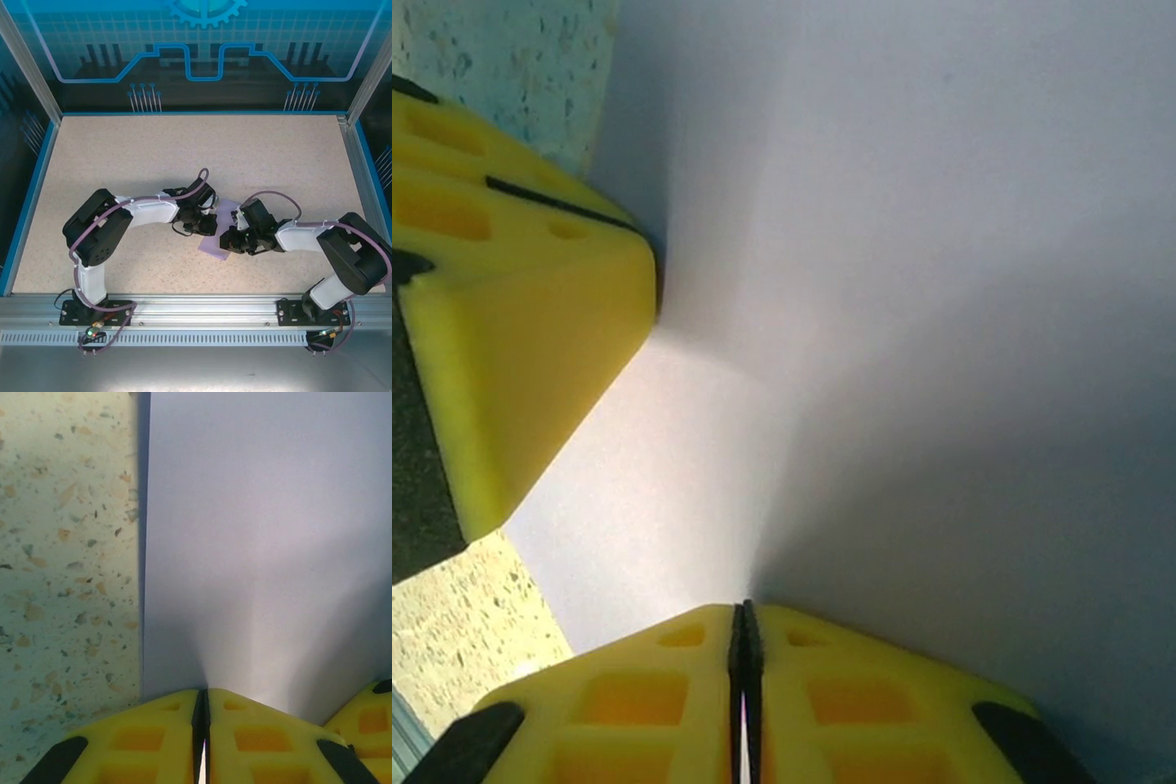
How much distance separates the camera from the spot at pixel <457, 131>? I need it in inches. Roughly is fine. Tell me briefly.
Close to 3 inches.

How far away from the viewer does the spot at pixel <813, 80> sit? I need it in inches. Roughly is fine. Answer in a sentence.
It's 3 inches away.

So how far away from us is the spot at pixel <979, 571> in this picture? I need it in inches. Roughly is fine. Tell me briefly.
Around 3 inches.

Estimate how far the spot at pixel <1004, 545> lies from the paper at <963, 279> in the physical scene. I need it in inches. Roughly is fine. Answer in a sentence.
I'd say 1 inch.

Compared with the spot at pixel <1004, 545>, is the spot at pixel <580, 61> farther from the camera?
Yes

